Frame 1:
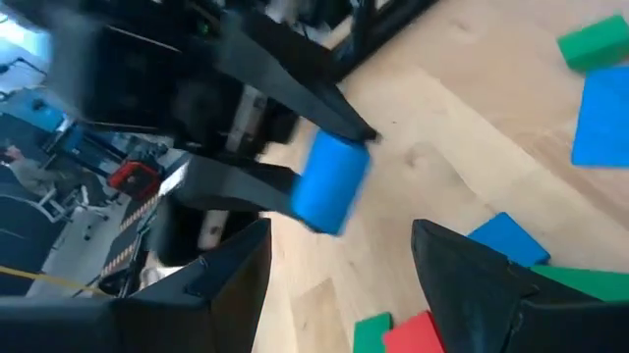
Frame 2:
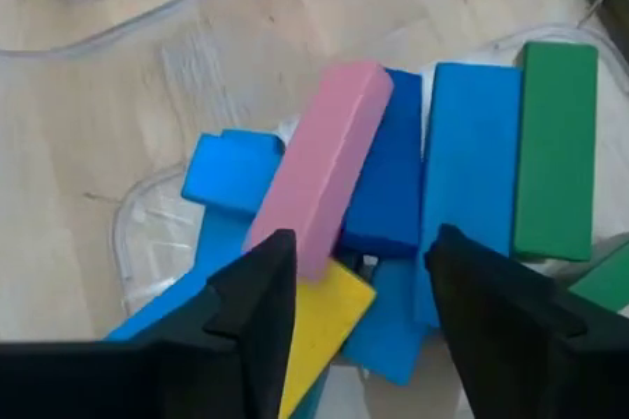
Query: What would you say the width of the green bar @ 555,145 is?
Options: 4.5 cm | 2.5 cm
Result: 2.5 cm
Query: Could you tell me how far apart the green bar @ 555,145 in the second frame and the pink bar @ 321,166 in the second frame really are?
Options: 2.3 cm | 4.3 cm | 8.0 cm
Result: 8.0 cm
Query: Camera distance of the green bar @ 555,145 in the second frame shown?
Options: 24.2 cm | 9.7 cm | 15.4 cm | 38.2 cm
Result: 15.4 cm
